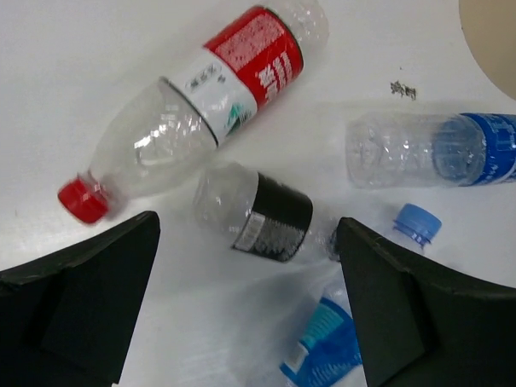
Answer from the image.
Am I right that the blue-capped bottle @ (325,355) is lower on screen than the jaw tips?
yes
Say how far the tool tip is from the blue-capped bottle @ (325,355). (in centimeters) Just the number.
14.1
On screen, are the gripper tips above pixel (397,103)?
no
